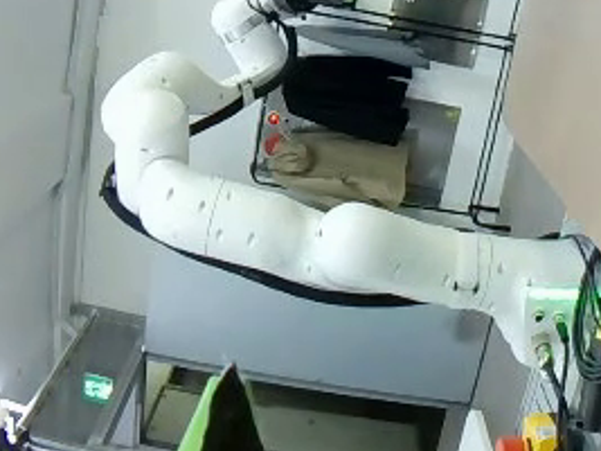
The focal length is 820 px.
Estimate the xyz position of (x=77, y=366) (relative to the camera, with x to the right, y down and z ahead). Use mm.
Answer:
(-1321, 828, 4644)

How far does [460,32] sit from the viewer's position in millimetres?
4134

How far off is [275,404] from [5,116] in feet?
9.60

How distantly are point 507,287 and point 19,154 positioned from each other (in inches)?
125.37

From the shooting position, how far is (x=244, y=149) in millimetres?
4433

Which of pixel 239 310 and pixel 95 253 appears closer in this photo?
pixel 239 310

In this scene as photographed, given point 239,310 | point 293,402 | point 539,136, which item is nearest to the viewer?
point 539,136

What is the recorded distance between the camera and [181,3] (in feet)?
13.89

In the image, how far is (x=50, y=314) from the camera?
454.5 cm

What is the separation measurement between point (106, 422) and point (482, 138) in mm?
2635

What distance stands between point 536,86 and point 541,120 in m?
0.06

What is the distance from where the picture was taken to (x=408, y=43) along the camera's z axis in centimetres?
417.2

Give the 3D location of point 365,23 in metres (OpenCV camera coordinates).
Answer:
(0.324, -1.043, 4.136)

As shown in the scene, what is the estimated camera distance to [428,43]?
4175 millimetres

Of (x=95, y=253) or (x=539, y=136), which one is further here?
(x=95, y=253)

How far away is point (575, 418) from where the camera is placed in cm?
97.9

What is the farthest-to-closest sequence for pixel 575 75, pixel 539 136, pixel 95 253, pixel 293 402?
pixel 293 402 > pixel 95 253 > pixel 539 136 > pixel 575 75

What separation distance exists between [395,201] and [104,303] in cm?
188.8

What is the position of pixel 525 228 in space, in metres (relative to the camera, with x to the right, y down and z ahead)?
(1.097, 0.025, 3.889)

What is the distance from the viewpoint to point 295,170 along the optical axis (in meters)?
4.25

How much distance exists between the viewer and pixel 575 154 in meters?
0.82

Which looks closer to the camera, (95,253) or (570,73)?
(570,73)

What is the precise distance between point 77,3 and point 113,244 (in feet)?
4.58
